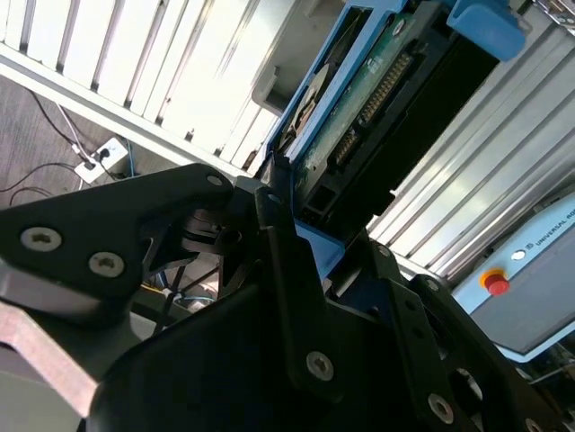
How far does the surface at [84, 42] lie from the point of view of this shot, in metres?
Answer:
0.39 metres
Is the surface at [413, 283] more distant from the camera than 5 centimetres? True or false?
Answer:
true
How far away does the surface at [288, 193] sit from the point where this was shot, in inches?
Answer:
5 inches
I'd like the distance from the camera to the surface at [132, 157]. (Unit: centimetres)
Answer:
136 centimetres
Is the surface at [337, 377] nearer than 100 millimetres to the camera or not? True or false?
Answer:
true
